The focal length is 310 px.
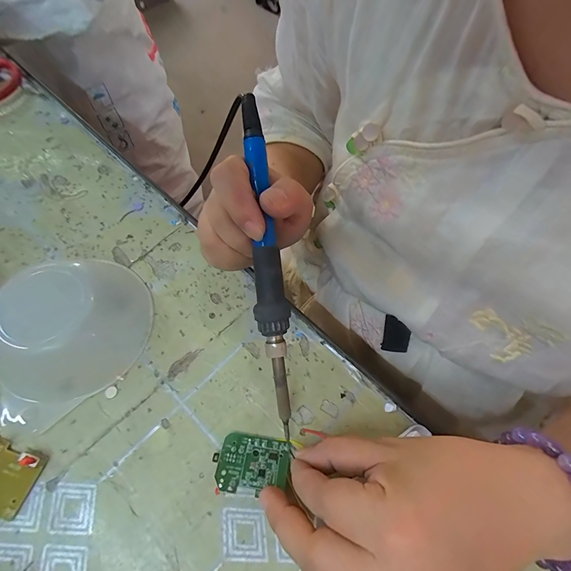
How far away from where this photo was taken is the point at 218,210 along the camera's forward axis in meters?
0.179

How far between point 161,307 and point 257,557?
0.172 metres

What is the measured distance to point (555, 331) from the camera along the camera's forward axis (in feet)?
0.625

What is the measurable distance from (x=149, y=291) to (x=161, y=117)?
0.693 m

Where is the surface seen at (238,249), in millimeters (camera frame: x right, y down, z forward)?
(-29, -22, 193)

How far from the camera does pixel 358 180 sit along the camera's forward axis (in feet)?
0.734

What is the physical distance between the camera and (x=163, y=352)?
22.9cm

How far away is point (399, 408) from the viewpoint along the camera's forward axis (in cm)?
21.6

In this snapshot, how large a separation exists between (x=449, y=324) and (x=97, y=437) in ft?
0.840

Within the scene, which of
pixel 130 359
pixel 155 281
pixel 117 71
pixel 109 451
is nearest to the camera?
pixel 109 451

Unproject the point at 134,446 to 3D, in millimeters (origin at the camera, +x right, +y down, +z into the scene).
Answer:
(-97, 103, 202)

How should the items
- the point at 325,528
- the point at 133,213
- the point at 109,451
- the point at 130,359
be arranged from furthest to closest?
the point at 133,213, the point at 130,359, the point at 109,451, the point at 325,528

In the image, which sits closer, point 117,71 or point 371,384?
point 371,384

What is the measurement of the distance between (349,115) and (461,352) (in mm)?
190

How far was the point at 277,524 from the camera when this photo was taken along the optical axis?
15.7cm

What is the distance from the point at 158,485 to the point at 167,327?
10.2 centimetres

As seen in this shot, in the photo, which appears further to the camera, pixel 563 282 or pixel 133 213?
pixel 133 213

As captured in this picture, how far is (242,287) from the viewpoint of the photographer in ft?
0.839

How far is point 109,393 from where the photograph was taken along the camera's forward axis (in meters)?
0.215

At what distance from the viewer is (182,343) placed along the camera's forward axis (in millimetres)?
233

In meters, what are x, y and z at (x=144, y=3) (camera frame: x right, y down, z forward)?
(-0.636, -1.273, 1.418)

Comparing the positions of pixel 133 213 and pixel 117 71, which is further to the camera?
pixel 117 71

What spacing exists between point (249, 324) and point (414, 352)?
151 mm
